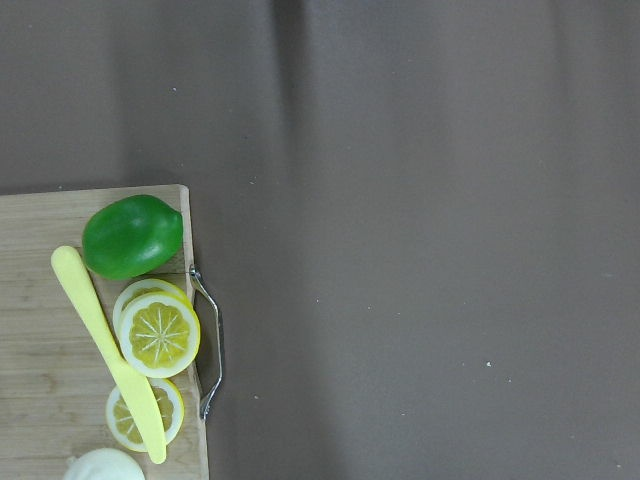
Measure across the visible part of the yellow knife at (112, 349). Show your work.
True span: about 16.8 cm
Edge pixels: (60, 247), (165, 451)
Span in the image = sqrt((165 - 60)^2 + (451 - 247)^2) = 229 px
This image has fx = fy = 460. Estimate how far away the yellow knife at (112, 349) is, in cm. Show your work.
Distance from the camera = focal length * true span / span in the image = 460 * 16.8 / 229 = 33.7 cm
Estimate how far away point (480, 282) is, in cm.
34.2
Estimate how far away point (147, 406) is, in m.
0.334
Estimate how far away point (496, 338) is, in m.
0.343
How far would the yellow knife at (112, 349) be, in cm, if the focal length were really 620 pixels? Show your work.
Distance from the camera = focal length * true span / span in the image = 620 * 16.8 / 229 = 45.5 cm
